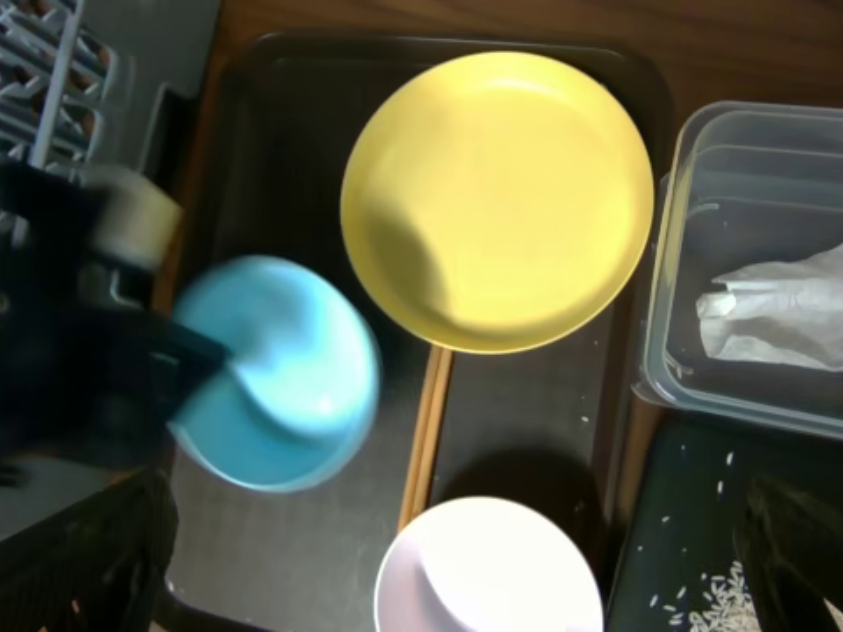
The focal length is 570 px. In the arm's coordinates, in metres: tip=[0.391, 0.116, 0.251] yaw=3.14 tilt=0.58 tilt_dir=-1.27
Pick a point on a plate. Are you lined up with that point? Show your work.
Plate: at (497, 192)
Where the gripper would land: (530, 423)
Error right in the image ≈ -0.018 m
Error up in the image ≈ 0.144 m
Image right, in the arm's axes = (cos(yaw), sin(yaw)) = (cos(3.14), sin(3.14)) = (-1.000, 0.002)
Image up, in the arm's axes = (-sin(yaw), cos(yaw)) = (-0.002, -1.000)
Move = error right × image right + error up × image up = -0.018 × (-1.000, 0.002) + 0.144 × (-0.002, -1.000) = (0.018, -0.144) m
Target = tip + move = (0.391, 0.116) + (0.018, -0.144) = (0.409, -0.028) m
Distance to move = √(0.018² + (-0.144)²) = 0.145 m
Lined up (within 0.02 m)? 0.145 ≥ 0.02, so no
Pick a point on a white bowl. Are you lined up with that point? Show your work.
White bowl: at (482, 571)
Where the gripper would land: (530, 423)
Error right in the image ≈ -0.030 m
Error up in the image ≈ -0.087 m
Image right, in the arm's axes = (cos(yaw), sin(yaw)) = (cos(3.14), sin(3.14)) = (-1.000, 0.002)
Image up, in the arm's axes = (-sin(yaw), cos(yaw)) = (-0.002, -1.000)
Move = error right × image right + error up × image up = -0.030 × (-1.000, 0.002) + (-0.087) × (-0.002, -1.000) = (0.030, 0.087) m
Target = tip + move = (0.391, 0.116) + (0.030, 0.087) = (0.421, 0.203) m
Distance to move = √(0.030² + 0.087²) = 0.092 m
Lined up (within 0.02 m)? 0.092 ≥ 0.02, so no
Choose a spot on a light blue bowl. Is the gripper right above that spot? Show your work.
Light blue bowl: at (271, 427)
Where the gripper would land: (530, 423)
Error right in the image ≈ -0.157 m
Error up in the image ≈ -0.003 m
Image right, in the arm's axes = (cos(yaw), sin(yaw)) = (cos(3.14), sin(3.14)) = (-1.000, 0.002)
Image up, in the arm's axes = (-sin(yaw), cos(yaw)) = (-0.002, -1.000)
Move = error right × image right + error up × image up = -0.157 × (-1.000, 0.002) + (-0.003) × (-0.002, -1.000) = (0.157, 0.003) m
Target = tip + move = (0.391, 0.116) + (0.157, 0.003) = (0.548, 0.119) m
Distance to move = √(0.157² + 0.003²) = 0.157 m
Lined up (within 0.02 m)? 0.157 ≥ 0.02, so no
